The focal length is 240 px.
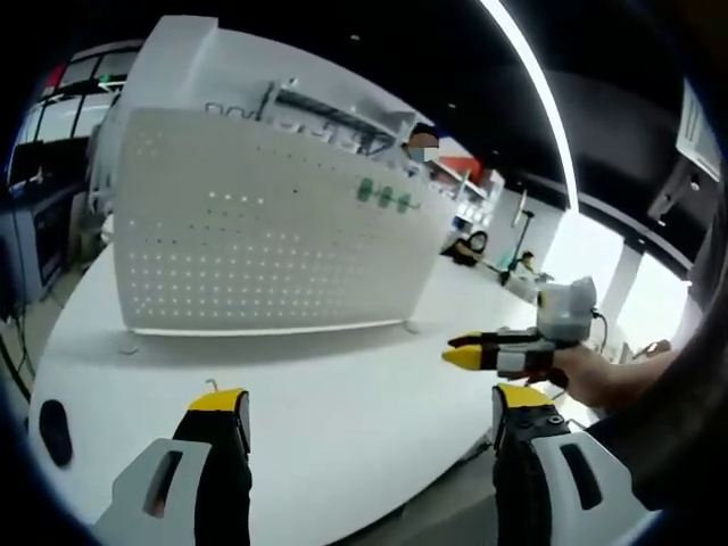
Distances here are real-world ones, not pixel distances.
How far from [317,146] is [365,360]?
1.362 ft

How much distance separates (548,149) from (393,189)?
3.98 meters

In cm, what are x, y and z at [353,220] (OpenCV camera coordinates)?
(-2.8, -10.8, 44.1)

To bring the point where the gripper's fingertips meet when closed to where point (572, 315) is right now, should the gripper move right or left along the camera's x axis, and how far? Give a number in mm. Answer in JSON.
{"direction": "right", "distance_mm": 219}

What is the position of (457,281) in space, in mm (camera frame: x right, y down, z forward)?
(550, 20, 1410)

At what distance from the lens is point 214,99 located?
162.0cm

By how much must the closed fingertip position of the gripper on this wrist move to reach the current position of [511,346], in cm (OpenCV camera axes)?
(16.2, 2.5, 10.3)

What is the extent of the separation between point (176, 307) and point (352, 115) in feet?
8.27

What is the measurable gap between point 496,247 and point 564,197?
2.11 metres

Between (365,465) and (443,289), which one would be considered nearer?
(365,465)

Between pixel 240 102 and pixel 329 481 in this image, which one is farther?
pixel 240 102

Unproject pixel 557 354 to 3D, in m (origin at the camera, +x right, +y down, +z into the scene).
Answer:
(0.206, 0.083, 0.192)

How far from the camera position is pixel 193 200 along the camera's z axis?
0.27 metres

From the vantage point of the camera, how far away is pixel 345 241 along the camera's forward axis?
455 mm

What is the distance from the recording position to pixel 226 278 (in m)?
0.35

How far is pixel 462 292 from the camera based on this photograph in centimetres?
120.6

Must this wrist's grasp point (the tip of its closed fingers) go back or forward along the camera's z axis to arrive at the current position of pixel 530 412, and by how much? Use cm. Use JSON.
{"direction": "back", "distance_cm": 4.9}

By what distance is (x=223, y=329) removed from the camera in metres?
0.39

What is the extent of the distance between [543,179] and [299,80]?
4.65 metres

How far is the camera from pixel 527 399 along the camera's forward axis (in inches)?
3.38

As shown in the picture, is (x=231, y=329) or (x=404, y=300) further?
(x=404, y=300)

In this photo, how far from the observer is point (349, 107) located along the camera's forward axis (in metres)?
2.04

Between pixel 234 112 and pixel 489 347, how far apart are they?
290.3cm

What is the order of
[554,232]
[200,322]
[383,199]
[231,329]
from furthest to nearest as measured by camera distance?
[554,232] → [383,199] → [231,329] → [200,322]

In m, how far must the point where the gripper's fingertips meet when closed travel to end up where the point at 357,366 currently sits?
0.36

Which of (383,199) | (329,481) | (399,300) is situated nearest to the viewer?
(329,481)

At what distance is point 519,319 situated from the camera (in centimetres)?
114.8
